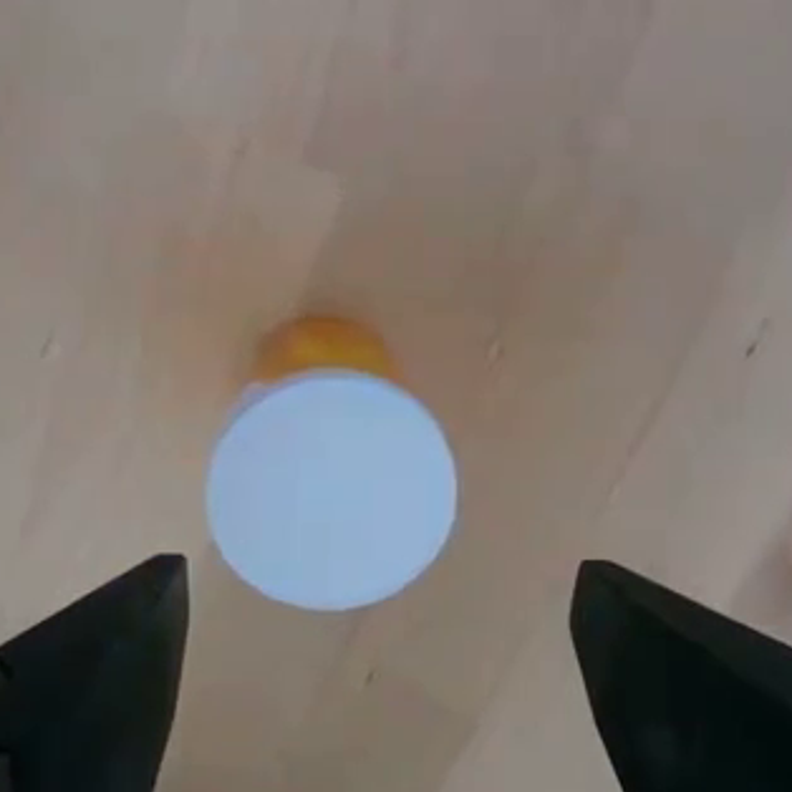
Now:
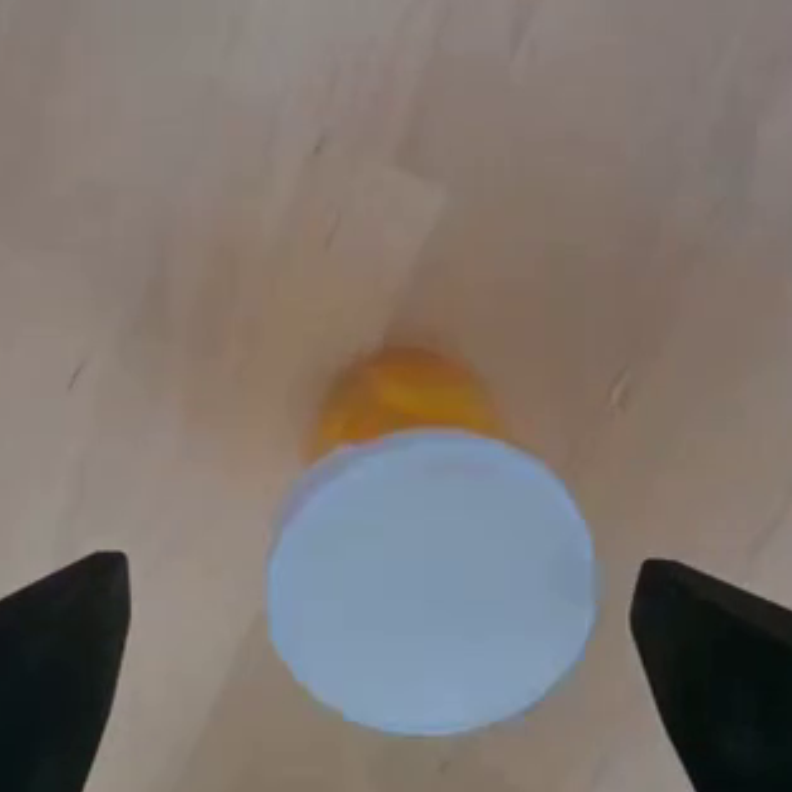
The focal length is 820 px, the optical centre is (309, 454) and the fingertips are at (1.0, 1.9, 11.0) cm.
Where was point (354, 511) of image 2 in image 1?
[264, 440]
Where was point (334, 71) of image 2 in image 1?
[252, 87]
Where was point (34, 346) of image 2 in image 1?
[5, 323]
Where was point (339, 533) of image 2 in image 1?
[253, 457]
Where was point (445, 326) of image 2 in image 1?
[352, 298]
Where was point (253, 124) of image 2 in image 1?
[187, 131]
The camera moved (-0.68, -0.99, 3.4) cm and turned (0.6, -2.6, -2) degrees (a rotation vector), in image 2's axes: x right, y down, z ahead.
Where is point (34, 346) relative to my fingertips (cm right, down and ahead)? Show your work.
Same point in image 1: (5, 323)
Lens distortion: small
Without the rotation = (5, 323) rotated by (-0.6, 2.6, 2) degrees = (52, 324)
Shift in y = 324 − 346 = -22 px
Pixels from centre = 324 − 454 = -130 px
Depth = (focal length × move down − pixels from centre × move ahead) ÷ shift = (820 × (-0.99) − (-130) × 3.4) ÷ (-22) = (-811.8 − (-442)) ÷ (-22) = -369.8 ÷ (-22) = 16.8 cm
Right of the camera = (x − centre x) × depth ÷ focal length = (34 − 309) × 16.8 ÷ 820 = -5.6 cm
Down from the camera = (y − centre y) × depth ÷ focal length = (346 − 454) × 16.8 ÷ 820 = -2.2 cm
From the fingertips = (right, down, depth) − fingertips = (-5.6, -2.2, 16.8) − (1.0, 1.9, 11.0) = (-6.6, -4.1, 5.8) cm
Is that point where the fingertips would close? no
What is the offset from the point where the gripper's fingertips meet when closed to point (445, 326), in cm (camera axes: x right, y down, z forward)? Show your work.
Same point in image 1: (352, 298)
Lens distortion: small
Without the rotation = (352, 298) rotated by (-0.6, 2.6, 2) degrees = (395, 309)
Shift in x = 395 − 445 = -50 px
Pixels from centre = 395 − 309 = 86 px
Depth = (focal length × move right − pixels from centre × move ahead) ÷ shift = (820 × (-0.68) − 86 × 3.4) ÷ (-50) = (-557.6 − 292.4) ÷ (-50) = -850 ÷ (-50) = 17.0 cm
Right of the camera = (x − centre x) × depth ÷ focal length = (445 − 309) × 17.0 ÷ 820 = 2.8 cm
Down from the camera = (y − centre y) × depth ÷ focal length = (326 − 454) × 17.0 ÷ 820 = -2.7 cm
From the fingertips = (right, down, depth) − fingertips = (2.8, -2.7, 17.0) − (1.0, 1.9, 11.0) = (1.8, -4.6, 6.0) cm
Is that point where the fingertips would close? no
